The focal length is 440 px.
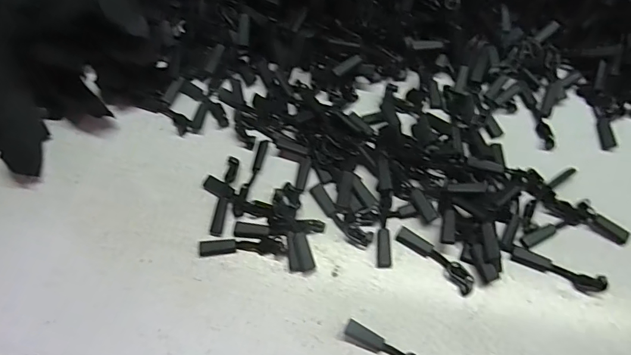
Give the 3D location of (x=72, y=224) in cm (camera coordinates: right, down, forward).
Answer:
(-16.0, 3.1, 28.8)

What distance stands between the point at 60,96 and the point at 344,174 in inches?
8.67

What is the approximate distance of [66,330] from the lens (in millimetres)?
259

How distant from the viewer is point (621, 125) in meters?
0.32

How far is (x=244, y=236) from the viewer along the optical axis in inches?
11.12

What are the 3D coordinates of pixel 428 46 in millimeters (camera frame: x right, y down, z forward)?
(84, -97, 326)

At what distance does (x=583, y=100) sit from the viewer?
1.078 feet

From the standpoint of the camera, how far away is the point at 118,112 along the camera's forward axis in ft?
1.07

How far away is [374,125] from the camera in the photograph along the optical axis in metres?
0.32

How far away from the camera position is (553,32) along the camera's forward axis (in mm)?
340

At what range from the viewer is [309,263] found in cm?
27.1

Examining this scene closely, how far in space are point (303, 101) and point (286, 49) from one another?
44mm

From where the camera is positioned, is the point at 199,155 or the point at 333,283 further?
the point at 199,155

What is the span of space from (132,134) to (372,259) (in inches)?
7.69

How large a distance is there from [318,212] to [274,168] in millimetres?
46

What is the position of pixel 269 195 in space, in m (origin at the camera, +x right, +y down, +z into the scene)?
(-0.030, 0.012, 0.290)

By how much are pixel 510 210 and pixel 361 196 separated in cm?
9.7

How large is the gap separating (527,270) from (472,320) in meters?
0.05

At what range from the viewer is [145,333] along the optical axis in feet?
0.84
